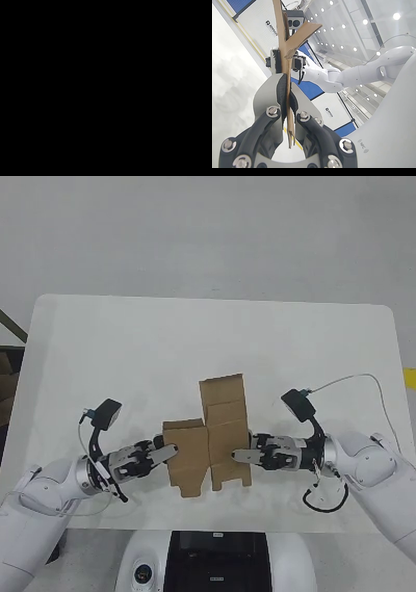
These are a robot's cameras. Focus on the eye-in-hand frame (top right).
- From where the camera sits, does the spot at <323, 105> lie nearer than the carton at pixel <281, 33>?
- no
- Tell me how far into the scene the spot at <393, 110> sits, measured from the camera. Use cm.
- 33.8 cm
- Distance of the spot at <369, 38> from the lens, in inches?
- 229.5 in
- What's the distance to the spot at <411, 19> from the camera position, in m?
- 4.016 m
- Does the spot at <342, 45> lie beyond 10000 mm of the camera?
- no
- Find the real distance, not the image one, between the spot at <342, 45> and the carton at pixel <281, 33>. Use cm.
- 779.9 cm
